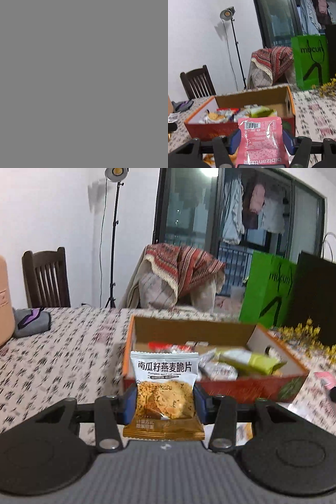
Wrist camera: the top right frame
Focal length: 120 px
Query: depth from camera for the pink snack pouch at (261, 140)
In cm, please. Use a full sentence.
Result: Measured from the camera, the pink snack pouch at (261, 140) is 13.2 cm away.
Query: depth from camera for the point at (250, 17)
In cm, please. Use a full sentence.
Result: Measured from the camera, the point at (250, 17) is 180.0 cm away.
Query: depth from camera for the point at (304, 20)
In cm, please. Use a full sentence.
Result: Measured from the camera, the point at (304, 20) is 221.7 cm away.
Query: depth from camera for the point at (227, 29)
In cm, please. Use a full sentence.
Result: Measured from the camera, the point at (227, 29) is 175.5 cm away.
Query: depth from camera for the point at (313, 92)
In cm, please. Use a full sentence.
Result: Measured from the camera, the point at (313, 92) is 51.4 cm away.
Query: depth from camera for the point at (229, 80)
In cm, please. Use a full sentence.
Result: Measured from the camera, the point at (229, 80) is 194.5 cm away.
